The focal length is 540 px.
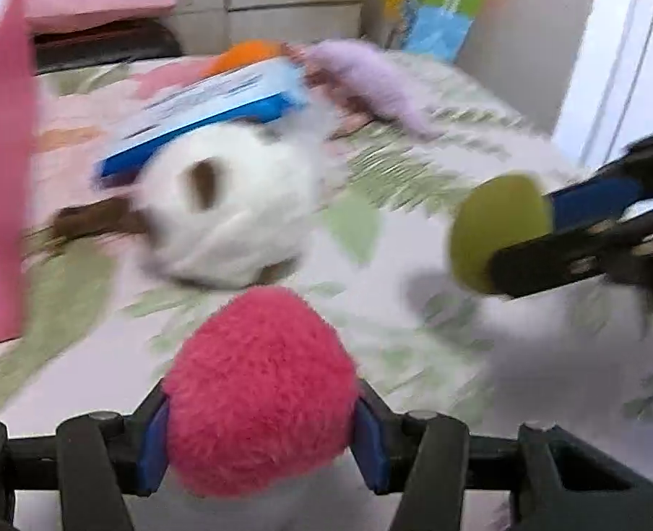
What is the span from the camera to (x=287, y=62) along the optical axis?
0.324 metres

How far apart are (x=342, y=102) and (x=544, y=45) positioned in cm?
54.3

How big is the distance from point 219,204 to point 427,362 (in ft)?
0.366

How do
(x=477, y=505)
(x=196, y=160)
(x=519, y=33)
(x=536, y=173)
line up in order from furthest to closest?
(x=519, y=33) > (x=536, y=173) > (x=196, y=160) > (x=477, y=505)

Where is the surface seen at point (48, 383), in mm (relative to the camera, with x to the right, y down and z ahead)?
(-111, 48, 194)

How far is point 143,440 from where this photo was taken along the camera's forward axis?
0.336 ft

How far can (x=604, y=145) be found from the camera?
0.821 metres

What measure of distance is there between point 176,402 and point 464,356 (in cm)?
15.3

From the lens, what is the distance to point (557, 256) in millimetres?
174

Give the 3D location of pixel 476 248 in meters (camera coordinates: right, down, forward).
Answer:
(0.060, -0.007, 0.209)

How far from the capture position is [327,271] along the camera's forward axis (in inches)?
10.57

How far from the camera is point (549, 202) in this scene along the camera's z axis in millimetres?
221

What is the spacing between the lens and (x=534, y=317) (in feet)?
0.862

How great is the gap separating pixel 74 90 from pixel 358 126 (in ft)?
0.755

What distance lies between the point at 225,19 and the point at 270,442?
1127 mm

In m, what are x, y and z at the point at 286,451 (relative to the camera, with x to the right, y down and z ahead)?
(-0.009, 0.043, 0.119)

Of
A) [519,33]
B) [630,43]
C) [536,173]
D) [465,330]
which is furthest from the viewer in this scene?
[519,33]

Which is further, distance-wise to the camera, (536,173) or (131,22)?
(131,22)

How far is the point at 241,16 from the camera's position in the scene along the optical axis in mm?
1082

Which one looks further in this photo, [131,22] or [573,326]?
[131,22]

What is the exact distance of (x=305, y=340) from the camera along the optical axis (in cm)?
12.9

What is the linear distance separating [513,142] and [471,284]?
0.786 ft

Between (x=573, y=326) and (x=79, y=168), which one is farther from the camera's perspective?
(x=79, y=168)
